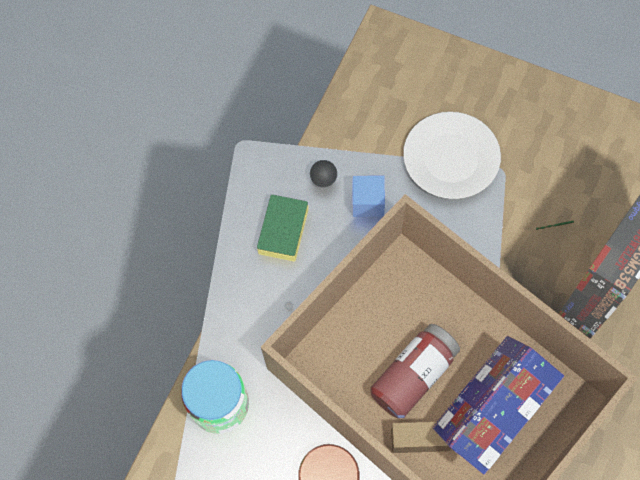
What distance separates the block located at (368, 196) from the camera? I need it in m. 1.5 m.
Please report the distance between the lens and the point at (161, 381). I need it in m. 2.3 m.
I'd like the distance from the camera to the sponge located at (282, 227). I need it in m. 1.5 m.
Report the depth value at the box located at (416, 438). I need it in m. 1.3 m.
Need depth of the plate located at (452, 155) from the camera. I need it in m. 1.5 m.
